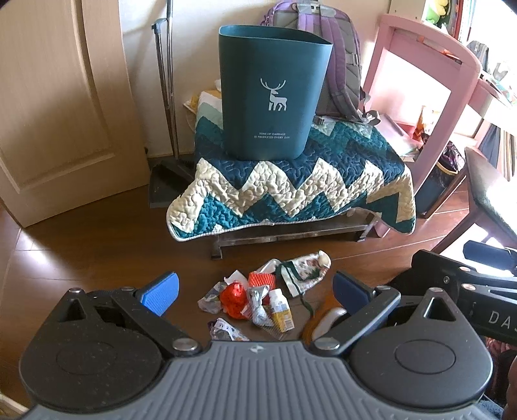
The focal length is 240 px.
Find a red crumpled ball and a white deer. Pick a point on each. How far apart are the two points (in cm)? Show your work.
Red crumpled ball: at (233, 296), depth ~ 64.1 cm
White deer: at (272, 98), depth ~ 41.6 cm
Difference in the image plane ~ 45.2 cm
Depth difference = 64.1 - 41.6 = 22.5 cm
Total distance = sqrt(difference in the image plane**2 + depth difference**2) = sqrt(45.2**2 + 22.5**2) = 50.5 cm
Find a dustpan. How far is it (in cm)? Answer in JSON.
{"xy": [168, 181], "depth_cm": 94.2}
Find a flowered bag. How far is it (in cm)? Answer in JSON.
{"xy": [303, 268], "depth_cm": 77.3}
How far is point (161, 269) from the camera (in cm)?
76.1
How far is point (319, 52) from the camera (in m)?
0.34
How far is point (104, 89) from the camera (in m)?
0.60
